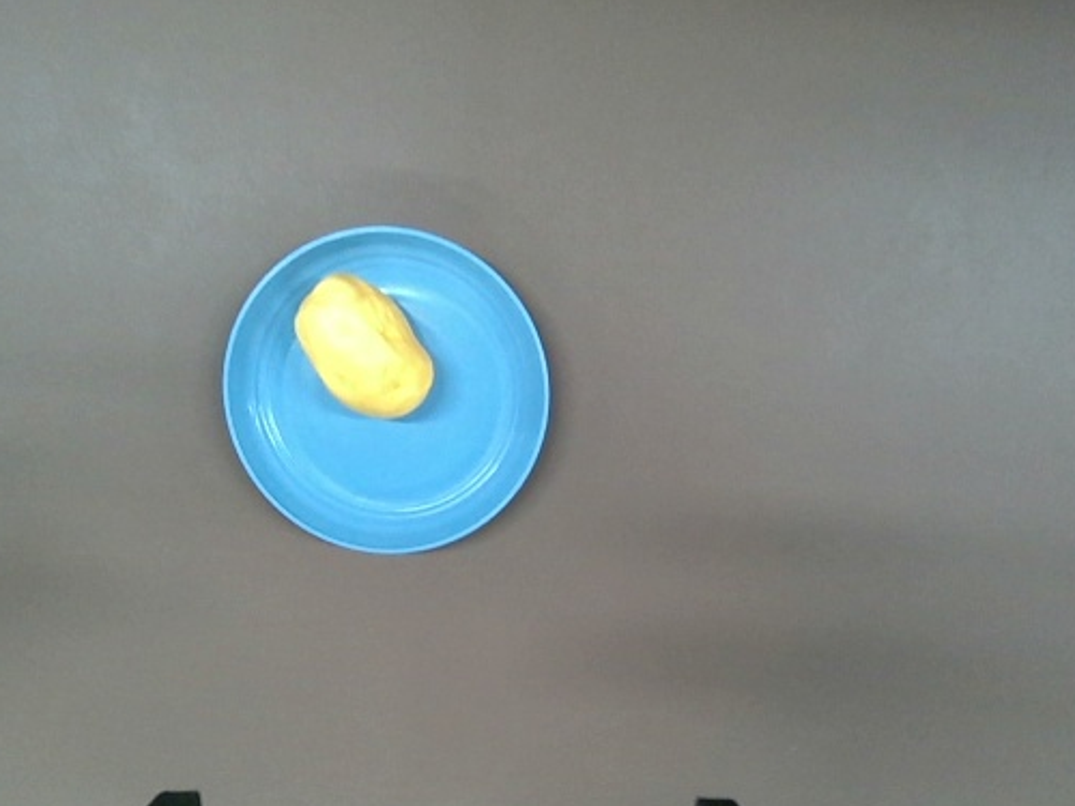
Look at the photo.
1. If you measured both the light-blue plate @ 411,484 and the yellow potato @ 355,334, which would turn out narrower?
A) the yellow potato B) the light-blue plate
A
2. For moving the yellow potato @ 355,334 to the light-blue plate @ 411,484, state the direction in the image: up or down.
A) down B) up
A
